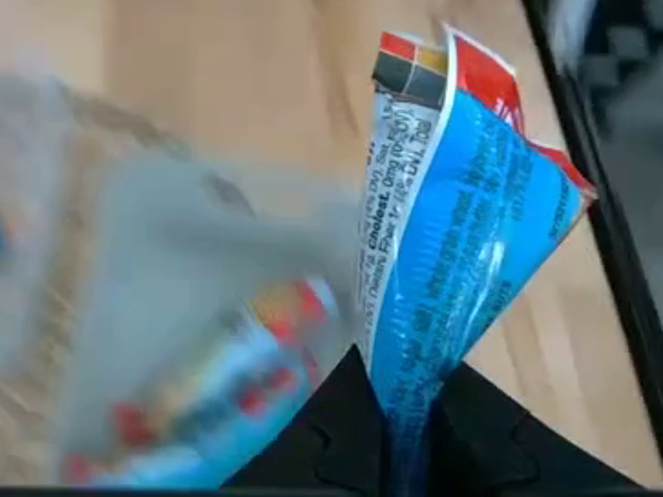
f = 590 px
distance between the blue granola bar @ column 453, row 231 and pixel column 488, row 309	12 millimeters
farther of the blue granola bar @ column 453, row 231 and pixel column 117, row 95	pixel column 117, row 95
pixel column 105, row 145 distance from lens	365 millimeters
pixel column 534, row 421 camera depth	71 millimeters
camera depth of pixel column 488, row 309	81 millimeters
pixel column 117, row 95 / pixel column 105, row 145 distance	41 millimeters
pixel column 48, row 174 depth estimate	339 millimeters
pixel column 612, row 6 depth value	576 millimeters
